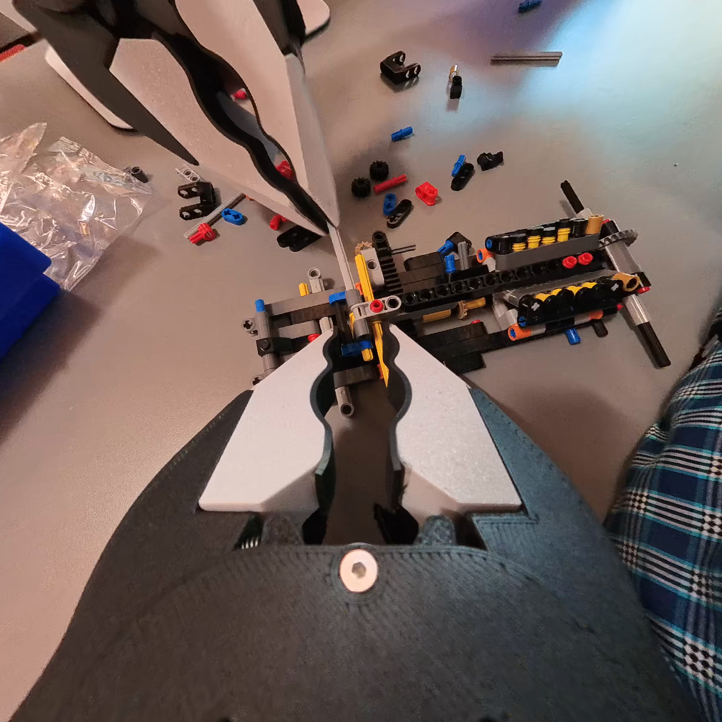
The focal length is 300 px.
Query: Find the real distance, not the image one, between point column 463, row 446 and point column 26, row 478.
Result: About 21.5 cm
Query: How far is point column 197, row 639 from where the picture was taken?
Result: About 4.2 cm
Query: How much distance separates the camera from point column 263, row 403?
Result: About 8.9 cm
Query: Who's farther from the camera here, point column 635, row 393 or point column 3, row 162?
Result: Point column 3, row 162
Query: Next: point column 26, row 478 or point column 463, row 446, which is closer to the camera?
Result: Point column 463, row 446
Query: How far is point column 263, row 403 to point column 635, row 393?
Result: About 18.5 cm
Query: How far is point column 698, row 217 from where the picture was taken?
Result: About 19.3 cm
